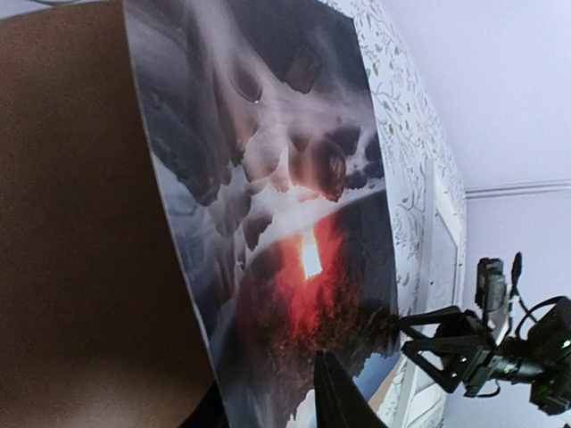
quick q: point (345, 147) farther from cam than point (186, 412)? Answer: Yep.
Between point (211, 30) and point (119, 151), which is nearer the lens? Answer: Point (119, 151).
depth from camera for point (385, 264)
Don't use digits. Answer: Twenty-nine centimetres.
I need to know which of point (128, 217) and point (520, 162) is farther from the camera. Answer: Point (520, 162).
In the actual world, point (345, 147) is how far from point (186, 412)? Don't use digits. Answer: Twenty-one centimetres.
